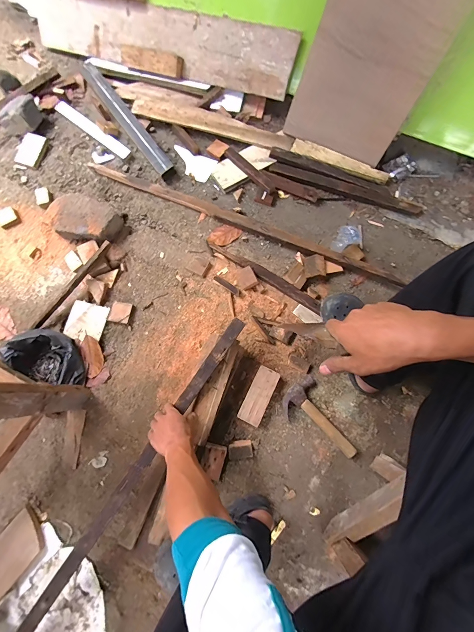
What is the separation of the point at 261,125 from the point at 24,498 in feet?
4.354

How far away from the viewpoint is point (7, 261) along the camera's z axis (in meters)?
0.908

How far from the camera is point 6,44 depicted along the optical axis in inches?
45.53

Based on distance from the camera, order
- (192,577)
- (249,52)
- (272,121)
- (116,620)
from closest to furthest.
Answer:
(192,577), (116,620), (249,52), (272,121)

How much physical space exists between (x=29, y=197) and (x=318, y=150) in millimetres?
968

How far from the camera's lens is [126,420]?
2.581 ft

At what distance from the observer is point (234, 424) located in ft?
2.549

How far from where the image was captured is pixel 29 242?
0.924 metres

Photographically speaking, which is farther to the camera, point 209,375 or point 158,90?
point 158,90

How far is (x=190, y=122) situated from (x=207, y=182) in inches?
8.36

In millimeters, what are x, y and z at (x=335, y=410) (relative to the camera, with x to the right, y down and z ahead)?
(263, 253, 777)

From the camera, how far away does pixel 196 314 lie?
85.6 cm

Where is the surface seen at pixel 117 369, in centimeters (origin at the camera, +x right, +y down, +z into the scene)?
(-34.0, 15.3, 82.9)

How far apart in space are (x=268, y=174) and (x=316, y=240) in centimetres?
26.0

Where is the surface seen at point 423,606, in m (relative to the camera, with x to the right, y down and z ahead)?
(0.202, 0.314, 0.315)

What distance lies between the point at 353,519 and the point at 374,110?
1.085m

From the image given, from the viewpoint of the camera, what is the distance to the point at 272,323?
0.836 meters

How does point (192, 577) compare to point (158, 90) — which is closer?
point (192, 577)

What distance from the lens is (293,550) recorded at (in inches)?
27.50

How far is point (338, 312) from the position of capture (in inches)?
29.60

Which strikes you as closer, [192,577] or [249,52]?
[192,577]

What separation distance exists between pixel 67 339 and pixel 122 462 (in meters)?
0.368

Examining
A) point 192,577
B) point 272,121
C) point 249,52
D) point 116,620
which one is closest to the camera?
point 192,577
